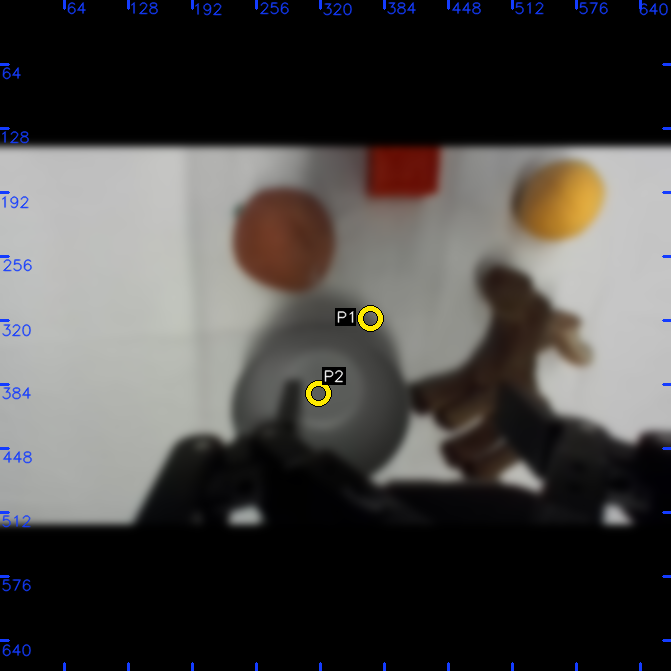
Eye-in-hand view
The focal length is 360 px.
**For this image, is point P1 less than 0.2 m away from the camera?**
Nope

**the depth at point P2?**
Around 0.410 m

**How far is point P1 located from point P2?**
Around 0.102 m

